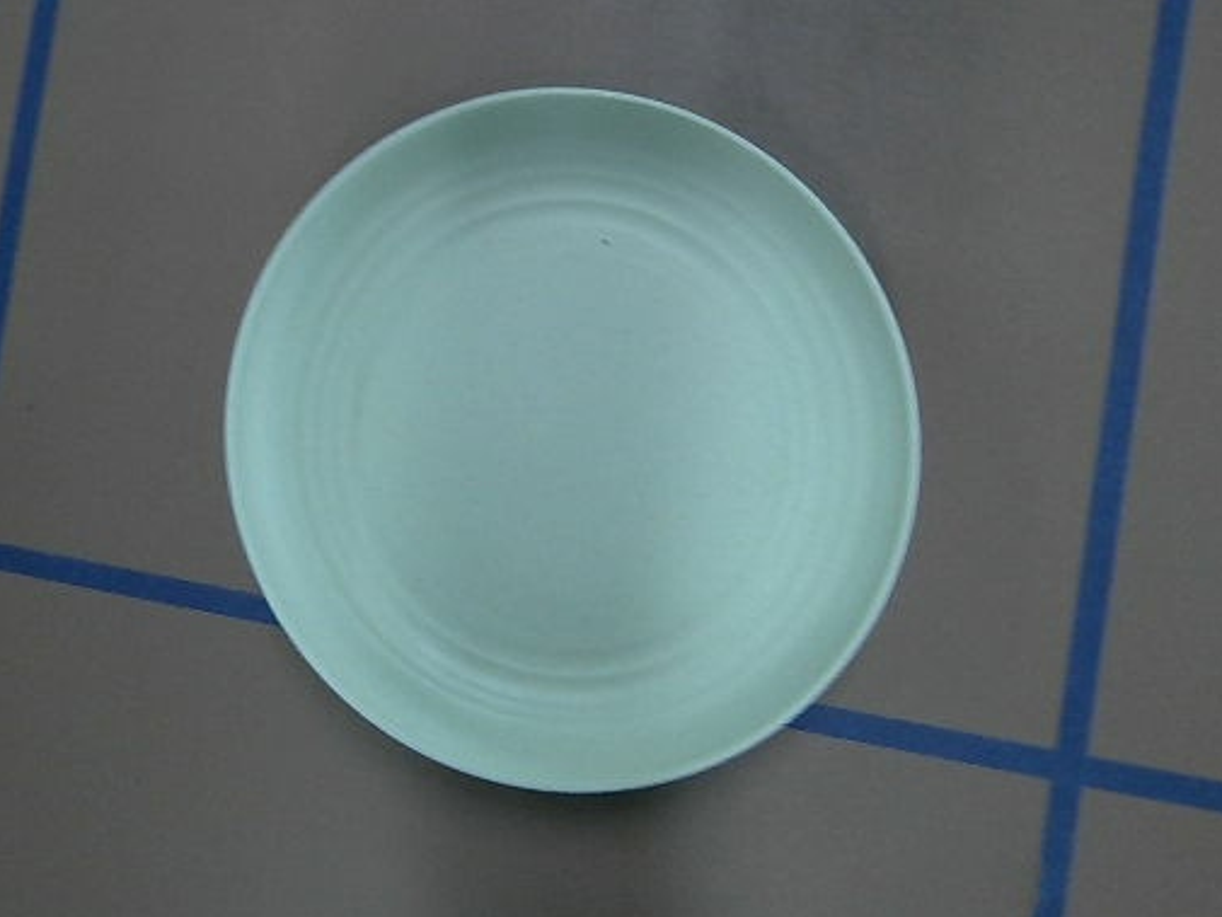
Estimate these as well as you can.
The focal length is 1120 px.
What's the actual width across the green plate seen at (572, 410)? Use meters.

0.230 m

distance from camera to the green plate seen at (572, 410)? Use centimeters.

39.4 cm

